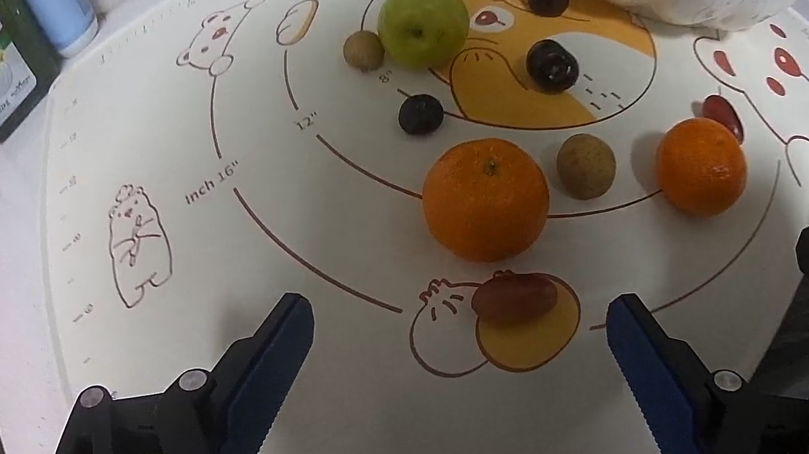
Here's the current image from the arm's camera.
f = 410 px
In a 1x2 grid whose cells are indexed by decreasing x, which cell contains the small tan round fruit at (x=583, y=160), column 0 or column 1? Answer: Column 0
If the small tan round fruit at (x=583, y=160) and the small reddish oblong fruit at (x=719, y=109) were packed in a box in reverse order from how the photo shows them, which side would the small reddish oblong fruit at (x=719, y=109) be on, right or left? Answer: Left
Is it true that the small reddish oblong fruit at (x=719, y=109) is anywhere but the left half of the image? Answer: Yes
